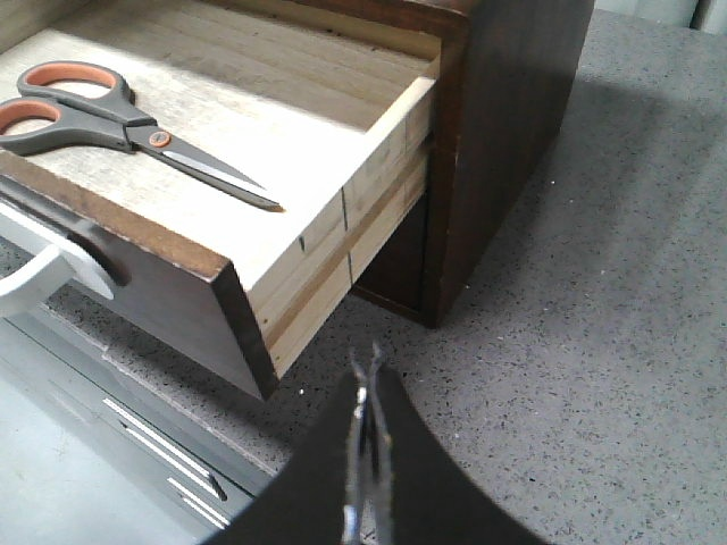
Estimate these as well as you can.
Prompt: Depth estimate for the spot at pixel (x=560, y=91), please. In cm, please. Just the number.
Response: 42.5

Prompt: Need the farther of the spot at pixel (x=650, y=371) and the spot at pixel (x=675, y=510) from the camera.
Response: spot at pixel (x=650, y=371)

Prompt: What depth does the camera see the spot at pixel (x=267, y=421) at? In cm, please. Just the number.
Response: 32.3

